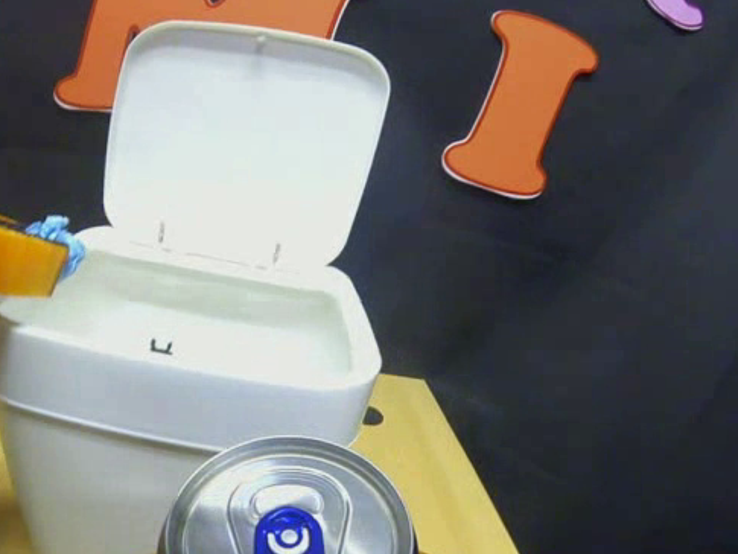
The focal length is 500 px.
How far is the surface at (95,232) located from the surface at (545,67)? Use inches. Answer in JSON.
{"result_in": 21.5}
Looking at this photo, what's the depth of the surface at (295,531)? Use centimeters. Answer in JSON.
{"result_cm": 9.6}
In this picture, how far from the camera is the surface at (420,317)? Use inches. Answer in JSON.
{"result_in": 27.3}
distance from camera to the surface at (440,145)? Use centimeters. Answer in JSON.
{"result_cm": 57.8}
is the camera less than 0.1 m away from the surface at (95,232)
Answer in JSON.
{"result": false}
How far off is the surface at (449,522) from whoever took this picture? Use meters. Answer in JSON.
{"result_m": 0.472}
